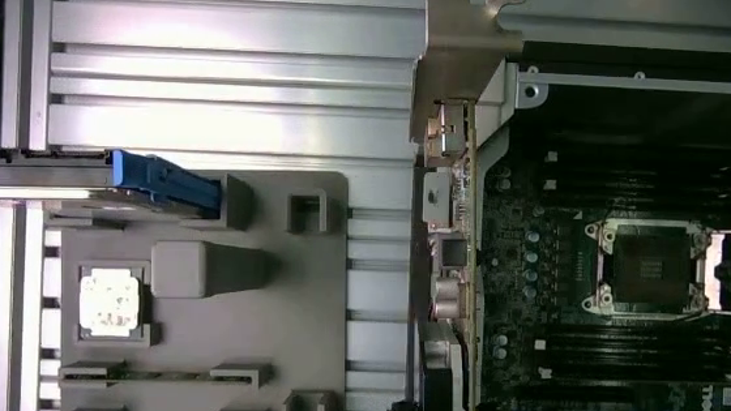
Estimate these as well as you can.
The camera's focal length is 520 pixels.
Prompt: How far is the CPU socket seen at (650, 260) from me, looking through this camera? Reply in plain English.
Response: I'd say 390 mm.

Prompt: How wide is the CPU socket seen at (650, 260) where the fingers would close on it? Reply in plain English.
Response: It measures about 81 mm.

